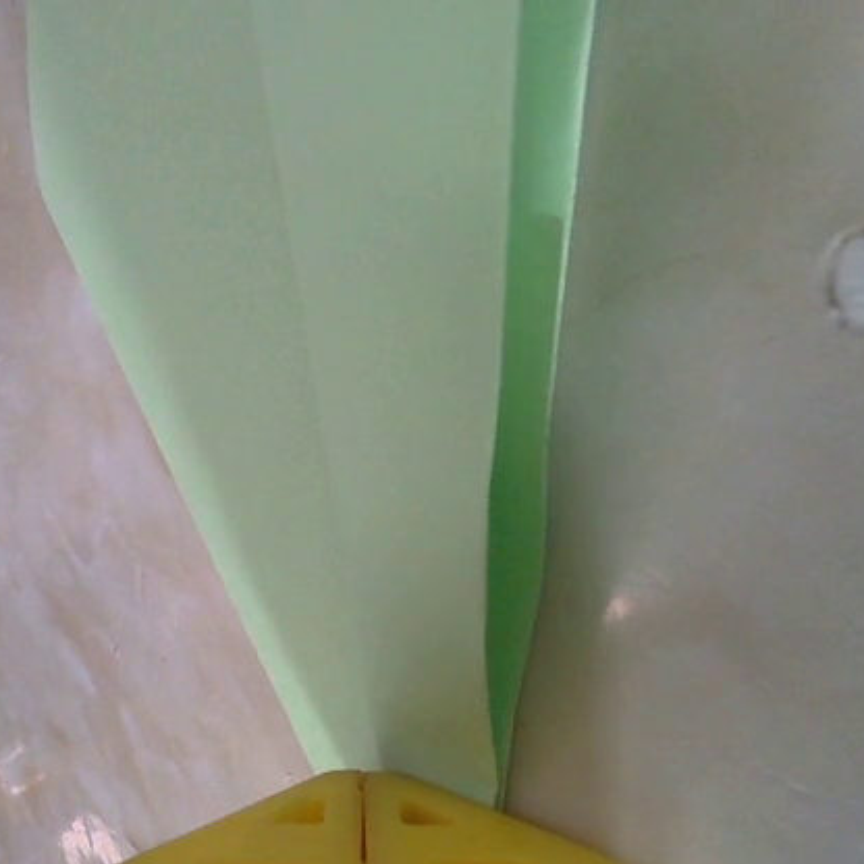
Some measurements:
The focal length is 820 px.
How far ahead of the fingertips, along the gripper's axis, is the thin light-green paper sheet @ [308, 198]? Use centimeters. Return JSON.
=> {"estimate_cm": 2.4}
Gripper needs to face the thin light-green paper sheet. What's the shift across and up/down? Use centimeters. Return JSON. Count right and up as positive.
=> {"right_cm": -0.6, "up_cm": 6.4}
